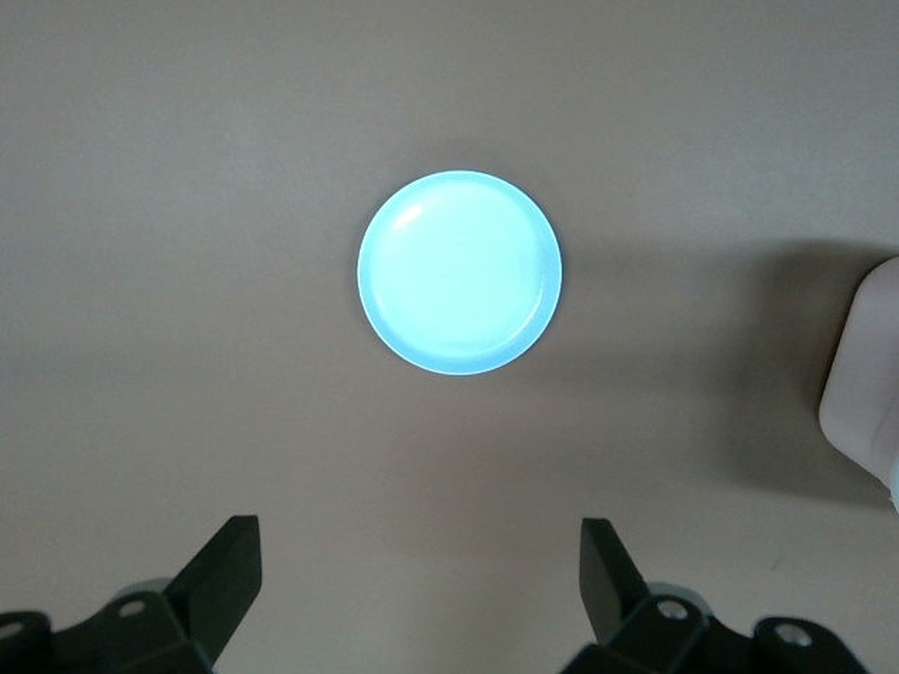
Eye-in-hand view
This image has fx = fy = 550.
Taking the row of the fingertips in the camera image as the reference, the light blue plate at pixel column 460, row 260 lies above it.
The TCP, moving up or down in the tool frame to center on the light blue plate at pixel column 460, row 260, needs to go 4.3 in up.
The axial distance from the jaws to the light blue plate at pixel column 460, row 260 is 13.8 in.
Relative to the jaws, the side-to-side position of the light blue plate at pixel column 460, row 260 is 0.6 in right.
